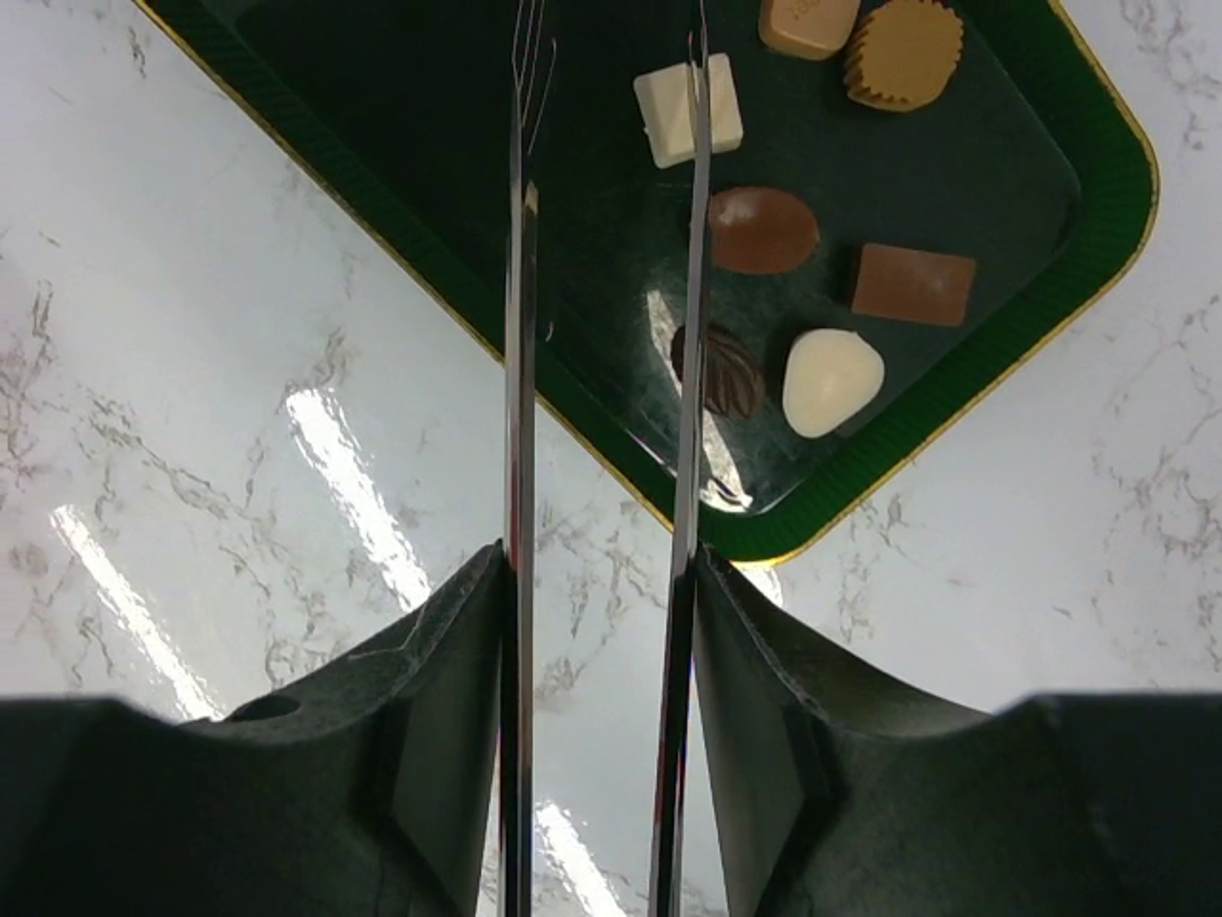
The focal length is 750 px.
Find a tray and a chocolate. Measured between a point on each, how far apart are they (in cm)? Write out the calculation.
Tray: at (384, 115), depth ≈ 22.3 cm
Chocolate: at (766, 230), depth ≈ 21.9 cm
Offset across the image ≈ 11.9 cm
Depth offset = 22.3 - 21.9 = 0.4 cm
Straight-line distance = √(offset across the image² + depth offset²) = √(11.9² + 0.4²) = 11.9 cm
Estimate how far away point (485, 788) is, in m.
0.12
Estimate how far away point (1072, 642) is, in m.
0.29
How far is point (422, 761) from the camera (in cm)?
7.8
